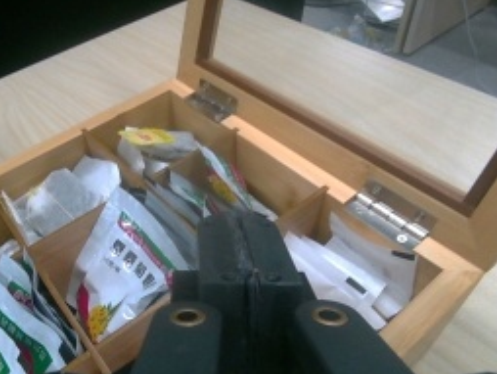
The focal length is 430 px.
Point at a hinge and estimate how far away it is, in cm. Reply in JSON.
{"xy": [394, 216], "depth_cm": 20.5}
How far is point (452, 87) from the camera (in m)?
0.199
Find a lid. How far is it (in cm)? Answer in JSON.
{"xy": [402, 130], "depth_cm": 20.9}
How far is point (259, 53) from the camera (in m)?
0.266
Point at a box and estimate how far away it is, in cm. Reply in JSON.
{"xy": [314, 163], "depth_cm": 23.5}
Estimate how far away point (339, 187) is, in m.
0.222
